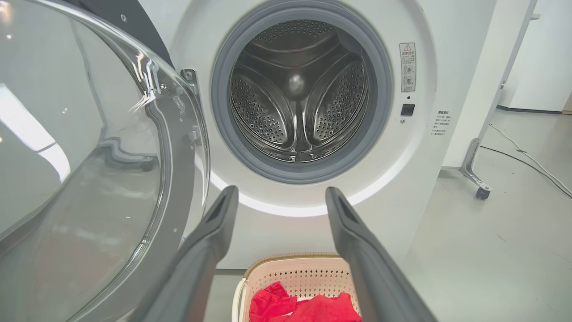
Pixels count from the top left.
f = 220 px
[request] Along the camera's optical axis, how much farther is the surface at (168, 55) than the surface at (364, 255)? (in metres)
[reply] 0.242 m.
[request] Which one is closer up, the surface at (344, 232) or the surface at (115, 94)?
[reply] The surface at (344, 232).
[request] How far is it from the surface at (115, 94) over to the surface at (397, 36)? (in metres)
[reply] 0.388 m.
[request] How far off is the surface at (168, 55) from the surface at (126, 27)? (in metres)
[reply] 0.078 m.
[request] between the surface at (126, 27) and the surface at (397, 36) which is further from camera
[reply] The surface at (397, 36).
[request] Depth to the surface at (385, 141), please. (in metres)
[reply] 0.417 m.
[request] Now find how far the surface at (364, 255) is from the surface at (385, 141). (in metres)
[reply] 0.395 m.
